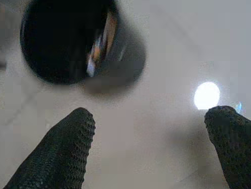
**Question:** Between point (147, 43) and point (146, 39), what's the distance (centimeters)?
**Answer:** 1.4 cm.

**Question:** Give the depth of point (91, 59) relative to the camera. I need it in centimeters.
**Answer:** 61.4 cm.

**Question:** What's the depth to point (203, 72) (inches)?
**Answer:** 22.1 in.

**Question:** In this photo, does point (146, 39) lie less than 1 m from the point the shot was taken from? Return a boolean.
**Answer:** True

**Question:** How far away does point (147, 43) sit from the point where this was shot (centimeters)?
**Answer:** 60.7 cm.

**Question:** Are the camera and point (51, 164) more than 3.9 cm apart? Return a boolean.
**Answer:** True

